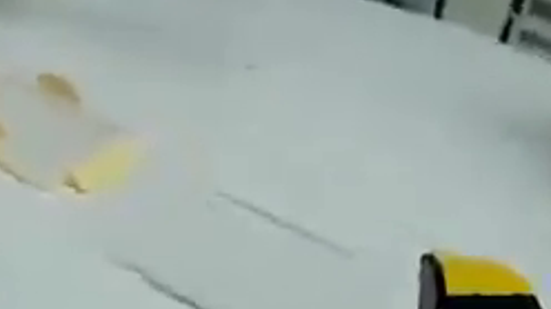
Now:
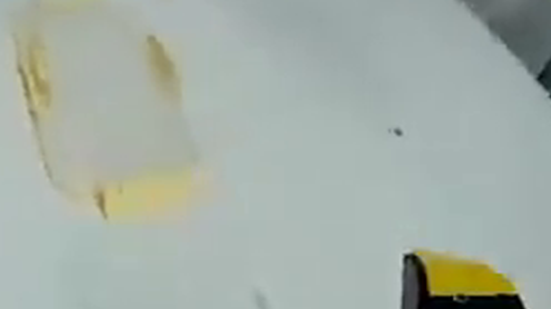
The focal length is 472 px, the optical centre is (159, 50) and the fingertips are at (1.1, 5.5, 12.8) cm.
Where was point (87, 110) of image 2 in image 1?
[30, 133]
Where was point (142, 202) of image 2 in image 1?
[108, 173]
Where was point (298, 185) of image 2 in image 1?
[206, 122]
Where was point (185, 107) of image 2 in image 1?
[95, 110]
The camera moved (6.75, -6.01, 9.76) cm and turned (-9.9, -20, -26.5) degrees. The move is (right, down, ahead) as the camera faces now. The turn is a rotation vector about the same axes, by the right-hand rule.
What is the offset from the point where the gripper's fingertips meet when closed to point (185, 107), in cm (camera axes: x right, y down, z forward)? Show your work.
Same point in image 1: (95, 110)
Lens distortion: small
Corrected for the turn = (95, 110) rotated by (9.9, 20, 26.5) degrees = (255, 33)
Shift in y = 33 − 107 = -74 px
Pixels from centre = 33 − 50 = -17 px
Depth = (focal length × move down − pixels from centre × move ahead) / shift = (472 × (-6.01) − (-17) × 9.76) / (-74) = (-2836.72 − (-165.92)) / (-74) = -2670.8 / (-74) = 36.1 cm
Right of the camera = (x − centre x) × depth / focal length = (185 − 159) × 36.1 / 472 = 2.0 cm
Down from the camera = (y − centre y) × depth / focal length = (107 − 50) × 36.1 / 472 = 4.4 cm
Offset = (right, down, depth) − fingertips = (2.0, 4.4, 36.1) − (1.1, 5.5, 12.8) = (0.9, -1.1, 23.3) cm
Is that point where the fingertips would close? no
